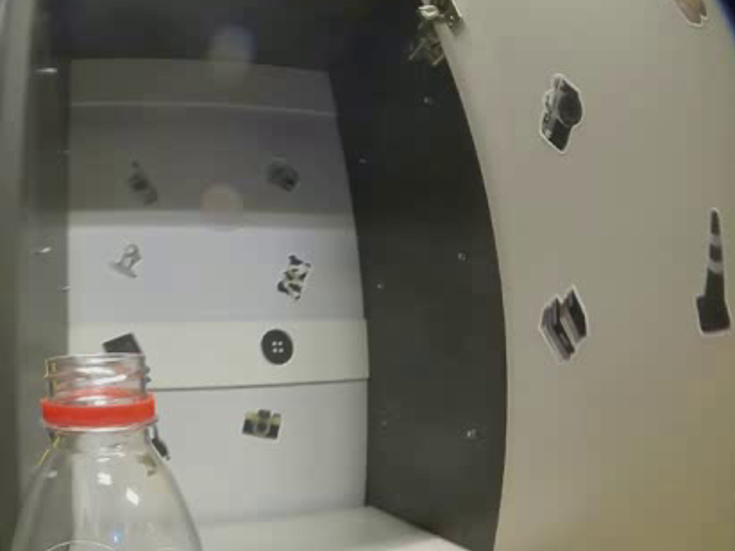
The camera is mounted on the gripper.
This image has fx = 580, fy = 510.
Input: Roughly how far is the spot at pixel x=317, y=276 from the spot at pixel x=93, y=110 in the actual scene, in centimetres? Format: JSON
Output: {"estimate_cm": 34.5}
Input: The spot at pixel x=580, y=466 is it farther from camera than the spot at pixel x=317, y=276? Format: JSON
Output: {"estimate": false}
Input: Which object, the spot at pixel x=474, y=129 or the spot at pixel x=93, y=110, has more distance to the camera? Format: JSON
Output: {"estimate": "spot at pixel x=93, y=110"}
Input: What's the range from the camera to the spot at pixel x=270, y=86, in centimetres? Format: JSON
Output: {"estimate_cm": 69.3}
